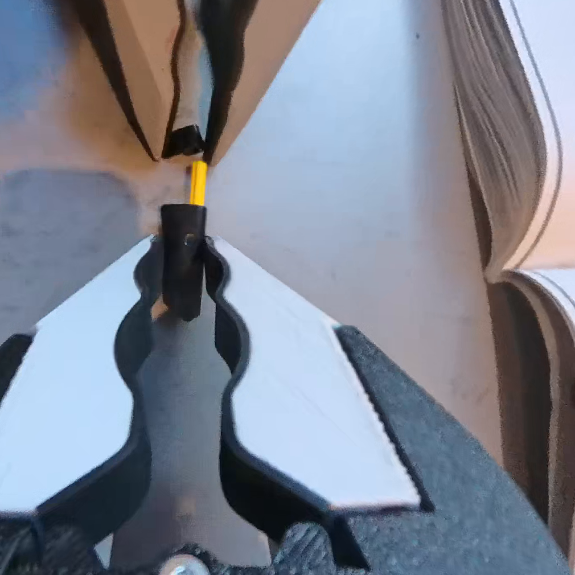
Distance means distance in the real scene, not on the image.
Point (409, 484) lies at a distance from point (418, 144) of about 6.4 in.
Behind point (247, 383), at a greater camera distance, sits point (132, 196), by 2.6 in.
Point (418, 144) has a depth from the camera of 8.1 in.
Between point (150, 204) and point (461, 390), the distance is 5.5 in.
